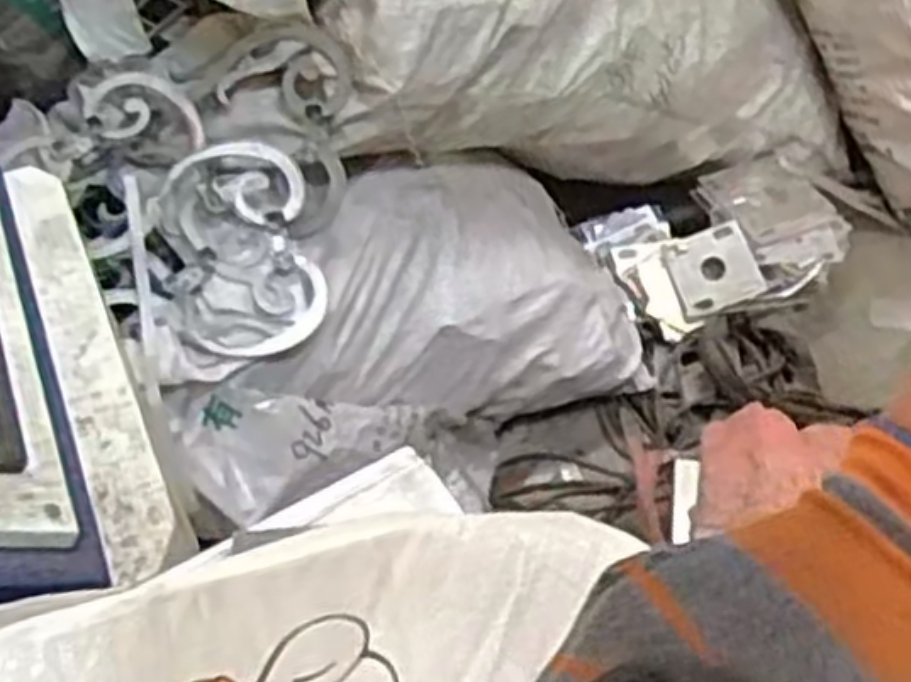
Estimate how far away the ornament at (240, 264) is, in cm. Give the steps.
Edge pixels: (240, 139), (240, 361)
Physical span: about 21.0 cm
Span in pixels = 361 - 139 = 222 px
Focal length: about 1110 px
Depth = focal length * physical span / span in pixels = 1110 * 21.0 / 222 = 105.0 cm
